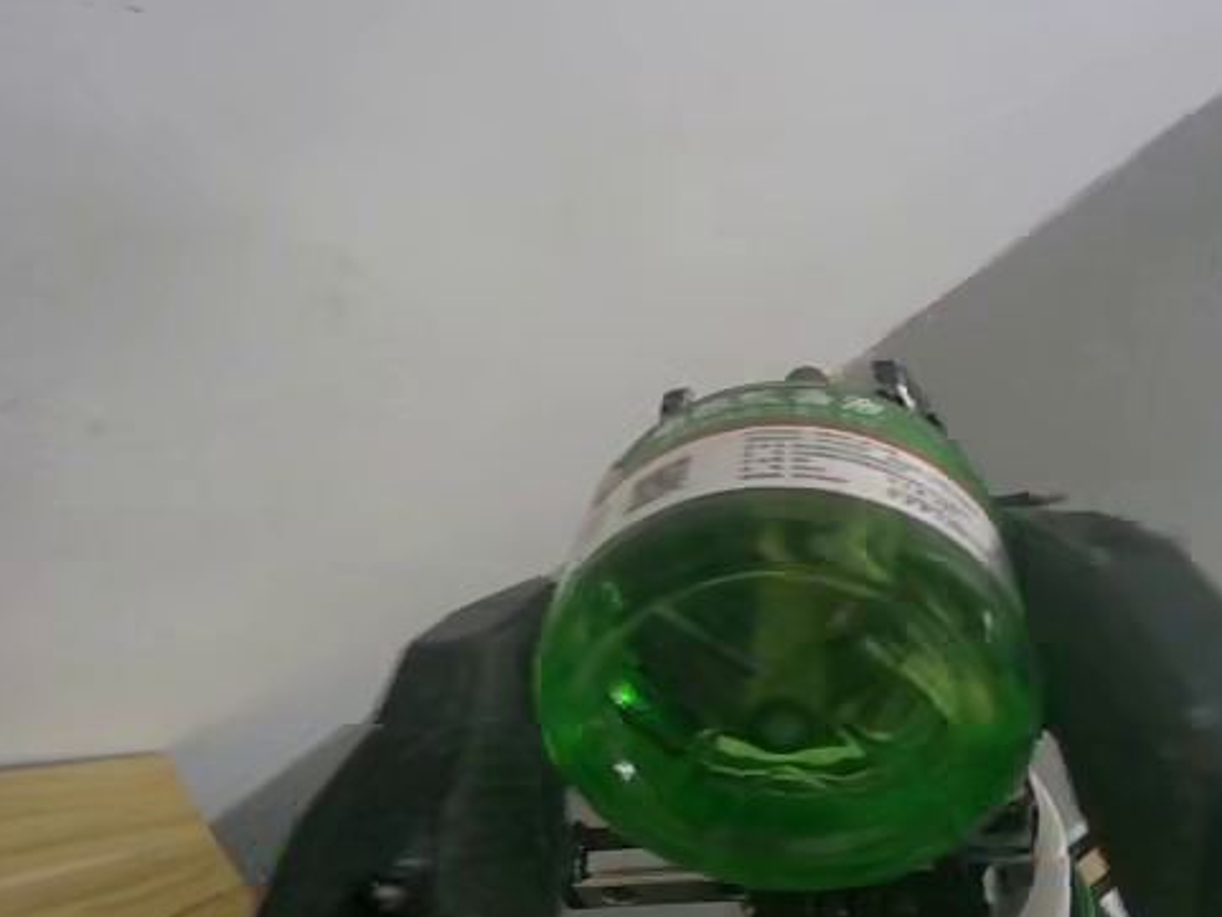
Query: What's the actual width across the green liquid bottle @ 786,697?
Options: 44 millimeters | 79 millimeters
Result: 44 millimeters
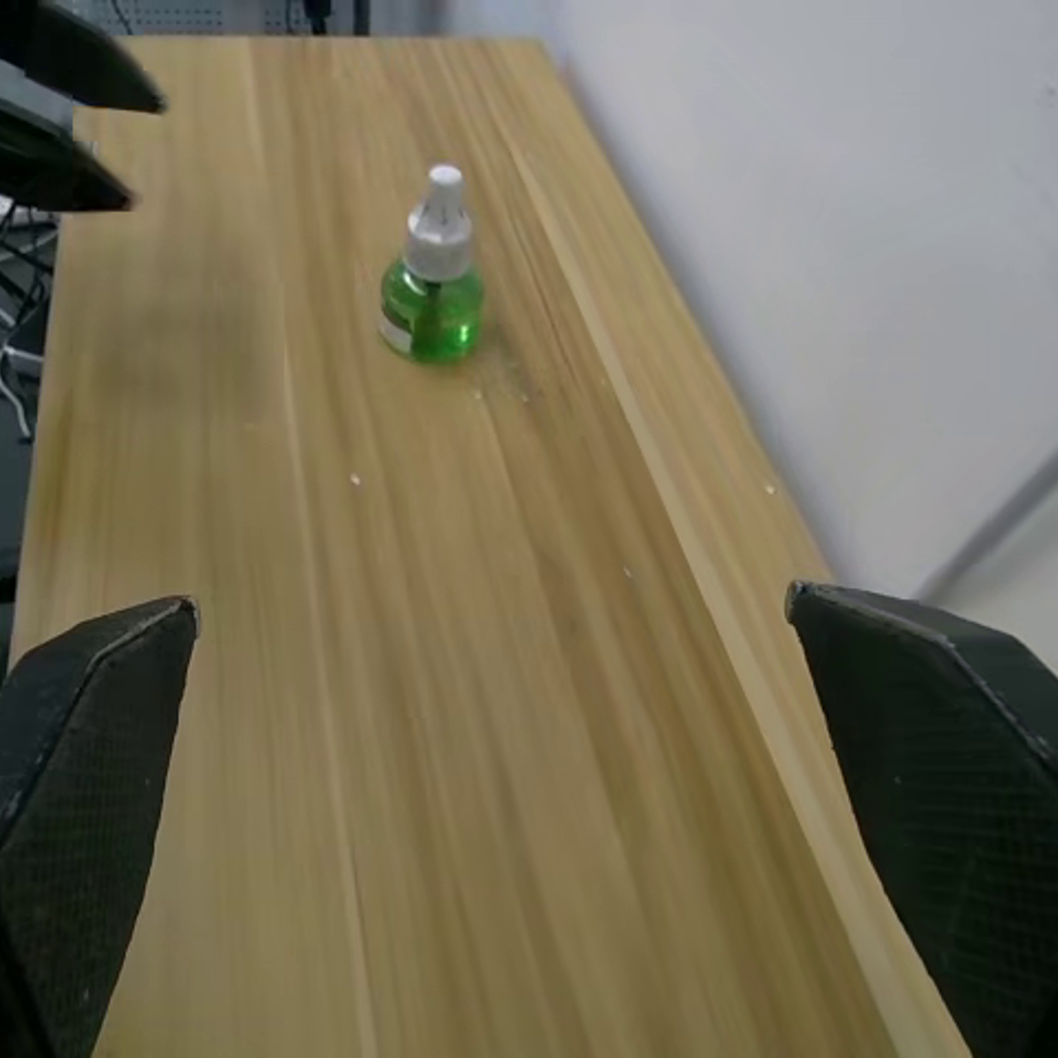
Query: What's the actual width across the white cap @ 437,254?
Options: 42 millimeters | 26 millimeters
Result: 26 millimeters
